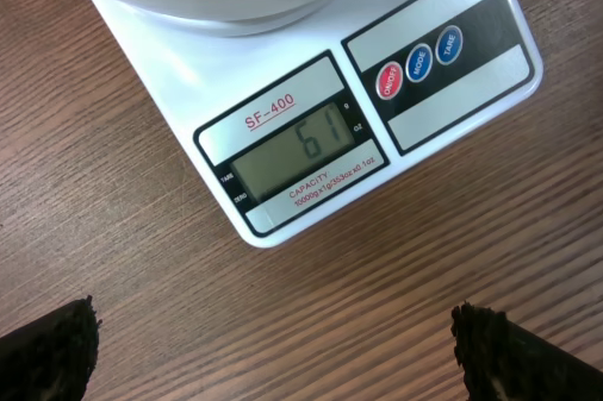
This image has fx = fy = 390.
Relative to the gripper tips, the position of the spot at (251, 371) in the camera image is lower.
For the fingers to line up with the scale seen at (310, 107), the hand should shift 1.1 centimeters to the right.
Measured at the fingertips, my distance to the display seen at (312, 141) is 8.9 centimeters.
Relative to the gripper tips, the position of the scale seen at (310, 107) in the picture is higher.
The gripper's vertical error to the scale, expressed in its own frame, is 3.1 centimeters up.
